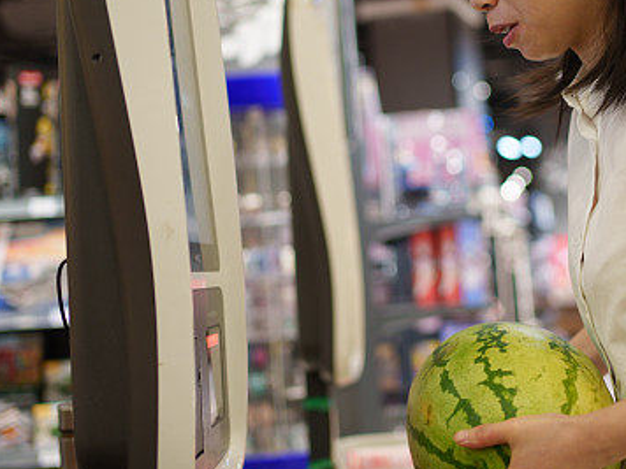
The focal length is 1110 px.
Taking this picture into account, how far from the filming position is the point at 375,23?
1457cm

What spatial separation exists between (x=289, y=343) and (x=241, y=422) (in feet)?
14.4

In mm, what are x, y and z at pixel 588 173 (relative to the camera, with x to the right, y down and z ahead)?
(370, -82, 1468)

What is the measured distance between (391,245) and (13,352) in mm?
2822

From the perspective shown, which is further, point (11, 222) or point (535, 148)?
point (535, 148)

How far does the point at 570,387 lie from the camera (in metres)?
1.30

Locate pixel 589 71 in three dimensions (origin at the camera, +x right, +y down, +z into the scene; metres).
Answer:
(0.35, -0.21, 1.37)

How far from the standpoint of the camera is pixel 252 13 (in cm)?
590

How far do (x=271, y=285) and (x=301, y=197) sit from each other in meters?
2.66

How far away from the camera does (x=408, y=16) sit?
14.4m

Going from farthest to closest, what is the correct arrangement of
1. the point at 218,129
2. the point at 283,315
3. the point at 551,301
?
1. the point at 551,301
2. the point at 283,315
3. the point at 218,129

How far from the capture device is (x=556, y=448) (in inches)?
45.6

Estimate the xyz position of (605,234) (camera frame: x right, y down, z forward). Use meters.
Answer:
(0.35, 0.00, 1.30)

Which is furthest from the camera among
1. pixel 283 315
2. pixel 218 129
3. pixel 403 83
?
pixel 403 83

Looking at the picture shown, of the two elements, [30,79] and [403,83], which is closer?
[30,79]

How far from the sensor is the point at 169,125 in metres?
1.14

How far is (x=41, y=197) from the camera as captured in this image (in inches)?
239

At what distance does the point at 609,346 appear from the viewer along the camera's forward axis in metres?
1.31

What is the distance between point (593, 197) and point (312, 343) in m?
1.89

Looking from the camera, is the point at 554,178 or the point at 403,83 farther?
the point at 554,178

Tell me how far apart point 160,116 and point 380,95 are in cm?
1364

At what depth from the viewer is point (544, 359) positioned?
52.3 inches

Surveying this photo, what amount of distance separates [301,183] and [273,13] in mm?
2879
